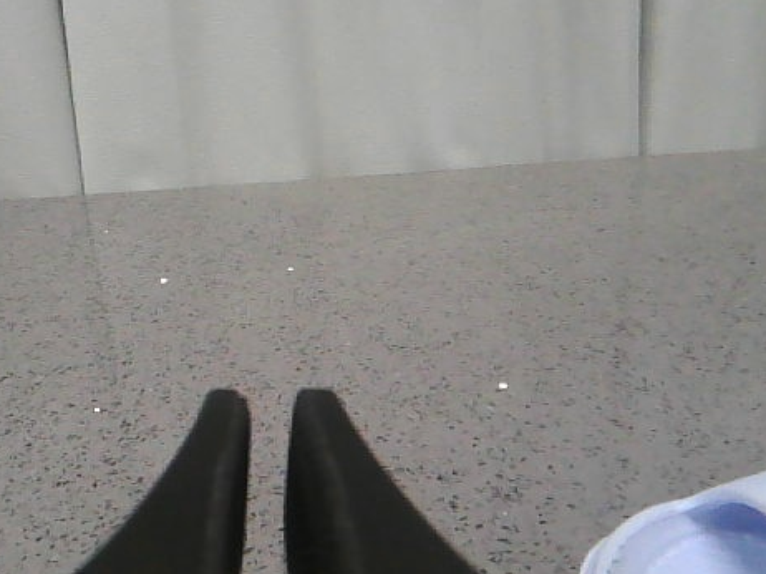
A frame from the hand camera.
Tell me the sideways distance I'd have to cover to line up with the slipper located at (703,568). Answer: Right: 11.0 cm.
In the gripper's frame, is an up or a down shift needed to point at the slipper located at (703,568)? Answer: Down.
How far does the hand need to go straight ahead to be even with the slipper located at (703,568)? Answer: 6.4 cm.
